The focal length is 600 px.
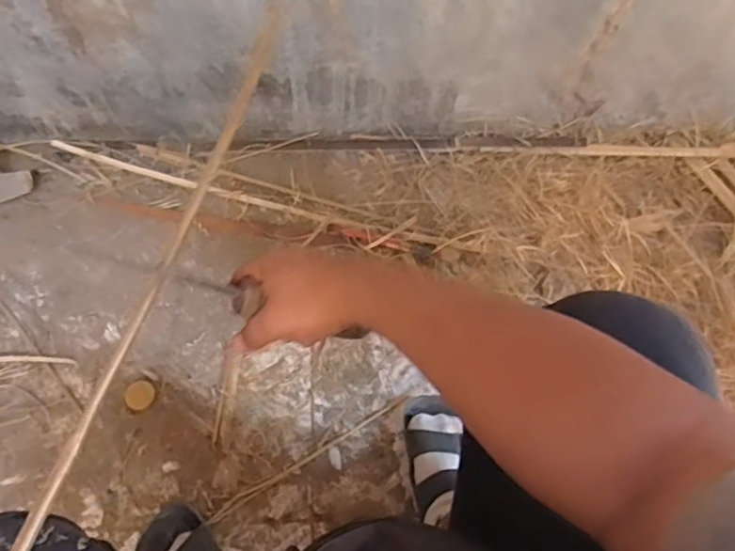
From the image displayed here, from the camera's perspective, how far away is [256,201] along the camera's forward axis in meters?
0.93

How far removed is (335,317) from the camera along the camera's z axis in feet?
1.37

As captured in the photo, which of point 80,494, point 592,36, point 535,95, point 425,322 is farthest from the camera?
point 535,95

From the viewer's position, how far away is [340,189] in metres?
0.97

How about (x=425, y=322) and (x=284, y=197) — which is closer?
(x=425, y=322)

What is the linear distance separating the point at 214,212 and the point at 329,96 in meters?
0.25

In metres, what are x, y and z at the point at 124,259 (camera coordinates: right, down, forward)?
(-0.360, -0.024, 0.890)

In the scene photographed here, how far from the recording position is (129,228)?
0.91 meters

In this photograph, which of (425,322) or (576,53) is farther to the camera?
(576,53)

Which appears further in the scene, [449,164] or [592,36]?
[449,164]

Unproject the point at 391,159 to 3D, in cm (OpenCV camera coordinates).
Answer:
(4.0, -18.8, 97.0)

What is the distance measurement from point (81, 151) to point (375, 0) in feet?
1.73

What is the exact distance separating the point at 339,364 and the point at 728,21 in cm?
70.8

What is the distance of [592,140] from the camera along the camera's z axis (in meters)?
0.98

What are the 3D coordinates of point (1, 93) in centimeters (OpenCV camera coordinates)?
(-53.3, -26.5, 87.3)

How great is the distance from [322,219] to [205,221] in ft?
0.58

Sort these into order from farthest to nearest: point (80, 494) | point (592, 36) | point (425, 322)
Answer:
point (592, 36)
point (80, 494)
point (425, 322)

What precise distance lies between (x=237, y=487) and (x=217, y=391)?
0.13 metres

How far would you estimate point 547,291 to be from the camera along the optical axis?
868 millimetres

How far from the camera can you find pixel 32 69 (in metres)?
0.84

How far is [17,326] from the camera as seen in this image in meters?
0.84

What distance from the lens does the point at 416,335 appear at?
1.272 feet

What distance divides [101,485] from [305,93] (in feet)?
2.01
